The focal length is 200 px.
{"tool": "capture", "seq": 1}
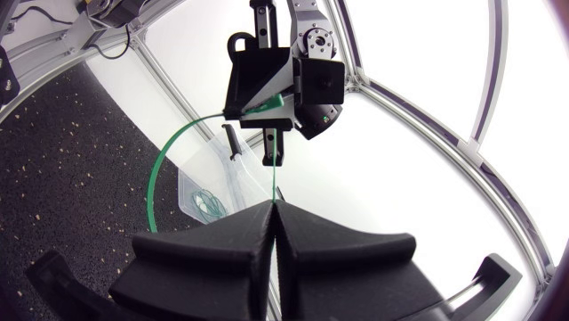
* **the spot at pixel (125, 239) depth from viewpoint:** 20.2 centimetres
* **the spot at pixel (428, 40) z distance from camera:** 42.9 centimetres
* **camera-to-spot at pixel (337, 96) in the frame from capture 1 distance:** 18.8 centimetres
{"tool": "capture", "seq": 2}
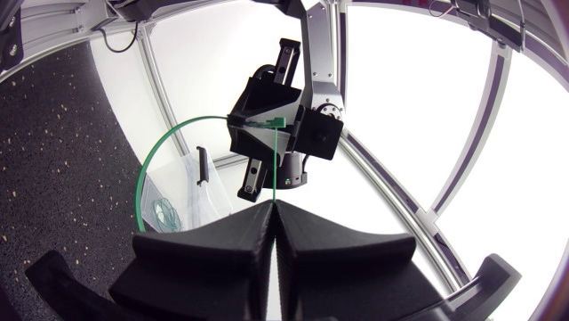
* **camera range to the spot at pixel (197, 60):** 67.2 centimetres
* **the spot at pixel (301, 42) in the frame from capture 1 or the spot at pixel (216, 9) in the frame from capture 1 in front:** the spot at pixel (301, 42) in the frame from capture 1
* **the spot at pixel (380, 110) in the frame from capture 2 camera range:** 71.8 centimetres
